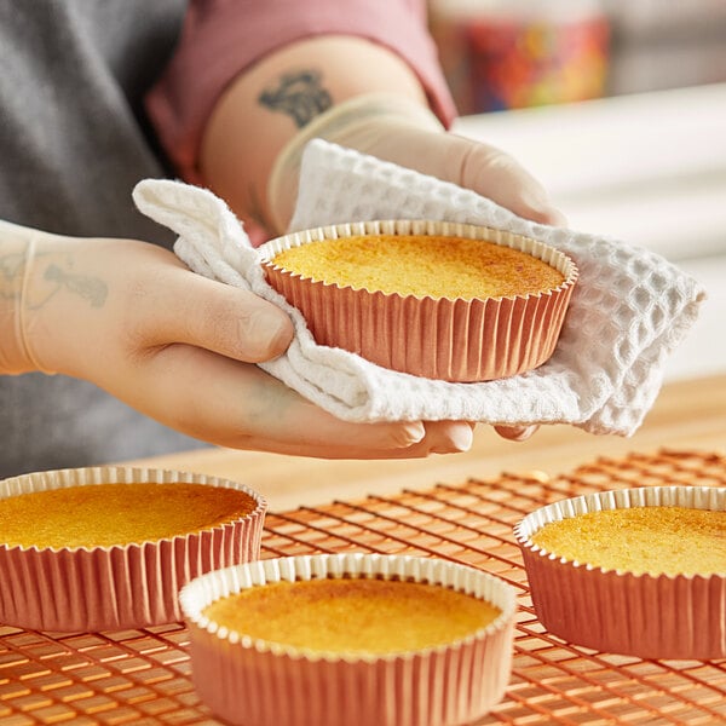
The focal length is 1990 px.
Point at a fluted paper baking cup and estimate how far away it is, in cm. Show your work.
Pixel: (347, 676)
Endpoints: (192, 652), (510, 657)
Span in pixels = √((510 − 192)² + (657 − 652)²) = 318 px
Physical span ≈ 10.2 cm
Depth = focal length × physical span / span in pixels = 1990 × 10.2 / 318 = 63.8 cm
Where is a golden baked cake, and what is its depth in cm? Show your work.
Pixel: (427, 295)
Endpoints: (263, 269), (565, 315)
Span in pixels = √((565 − 263)² + (315 − 269)²) = 305 px
Physical span ≈ 11.4 cm
Depth = focal length × physical span / span in pixels = 1990 × 11.4 / 305 = 74.4 cm
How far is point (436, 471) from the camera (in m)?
0.96
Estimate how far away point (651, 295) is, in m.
0.76
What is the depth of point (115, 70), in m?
1.05
